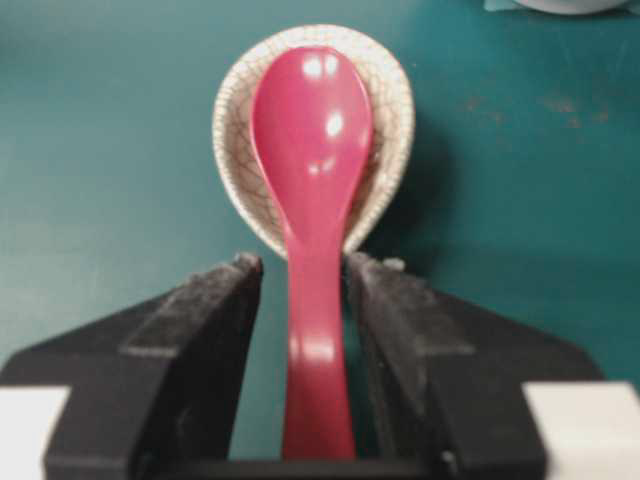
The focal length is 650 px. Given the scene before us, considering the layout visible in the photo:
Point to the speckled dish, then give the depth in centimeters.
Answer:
[390,111], 20.2 centimeters

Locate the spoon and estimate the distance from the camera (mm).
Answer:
[312, 131], 200 mm

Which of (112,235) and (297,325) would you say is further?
(112,235)

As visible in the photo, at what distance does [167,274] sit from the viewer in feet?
0.688

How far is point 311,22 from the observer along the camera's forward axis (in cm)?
26.0

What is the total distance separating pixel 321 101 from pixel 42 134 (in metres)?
0.112

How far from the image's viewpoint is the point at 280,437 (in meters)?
0.181

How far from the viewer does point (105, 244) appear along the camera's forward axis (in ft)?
0.714

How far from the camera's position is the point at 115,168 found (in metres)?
0.233

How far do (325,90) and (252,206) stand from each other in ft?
0.144

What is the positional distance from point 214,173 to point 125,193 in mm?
32

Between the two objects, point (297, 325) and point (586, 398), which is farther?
point (297, 325)

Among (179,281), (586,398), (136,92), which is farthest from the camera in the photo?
(136,92)

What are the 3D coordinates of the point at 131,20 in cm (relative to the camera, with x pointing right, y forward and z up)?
(-7.7, 27.0, 9.5)

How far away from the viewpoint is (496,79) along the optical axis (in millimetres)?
236

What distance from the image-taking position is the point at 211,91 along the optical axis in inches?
9.72

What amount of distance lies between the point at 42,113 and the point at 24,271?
0.069m

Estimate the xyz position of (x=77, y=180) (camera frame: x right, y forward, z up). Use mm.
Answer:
(-85, 232, 25)

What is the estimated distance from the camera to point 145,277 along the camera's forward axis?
210 millimetres
